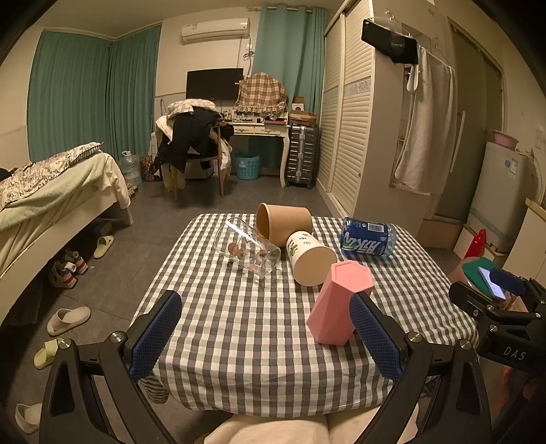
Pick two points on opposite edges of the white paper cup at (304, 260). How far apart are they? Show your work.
Actual span ≈ 6.6 cm
Edge pixels: (293, 278), (318, 241)
Span in the image = √((318 − 293)² + (278 − 241)²) = 45 px
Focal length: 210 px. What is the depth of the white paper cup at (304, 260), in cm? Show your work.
Depth = focal length × actual span ÷ span in the image = 210 × 6.6 ÷ 45 = 30.8 cm
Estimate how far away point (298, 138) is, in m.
2.047
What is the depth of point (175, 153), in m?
1.427
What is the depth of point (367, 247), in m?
0.373
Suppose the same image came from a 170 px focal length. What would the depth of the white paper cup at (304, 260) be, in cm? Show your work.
Depth = focal length × actual span ÷ span in the image = 170 × 6.6 ÷ 45 = 24.9 cm
